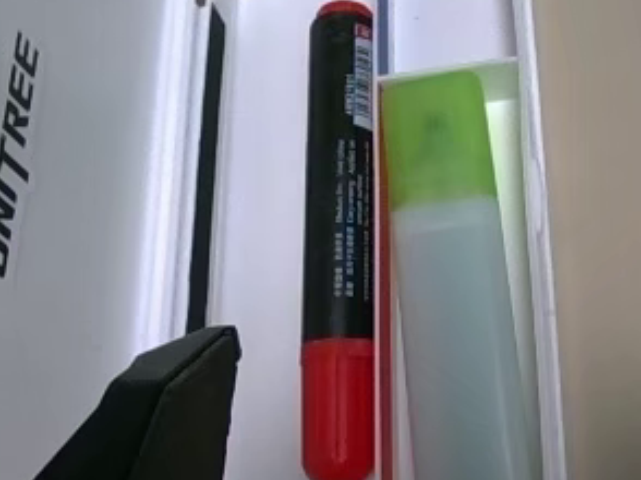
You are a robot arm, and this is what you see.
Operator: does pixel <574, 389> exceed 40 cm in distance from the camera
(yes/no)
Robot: no
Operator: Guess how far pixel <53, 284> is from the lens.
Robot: 18.5 cm
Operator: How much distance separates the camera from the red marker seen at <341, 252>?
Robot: 20.0 cm
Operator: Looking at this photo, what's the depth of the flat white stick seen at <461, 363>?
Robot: 18.8 cm
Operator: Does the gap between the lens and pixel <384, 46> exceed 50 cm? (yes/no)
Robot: no
